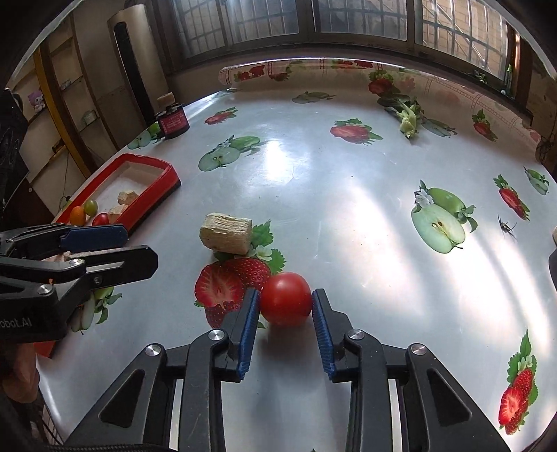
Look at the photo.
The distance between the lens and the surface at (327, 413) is 9.2 centimeters.
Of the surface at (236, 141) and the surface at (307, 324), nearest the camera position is the surface at (307, 324).
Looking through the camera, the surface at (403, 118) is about 25.0 centimeters away.
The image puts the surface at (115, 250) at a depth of 8.1 centimeters.
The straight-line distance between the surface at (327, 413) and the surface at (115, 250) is 14.5 centimeters.
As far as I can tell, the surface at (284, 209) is 18.9 centimeters from the camera.
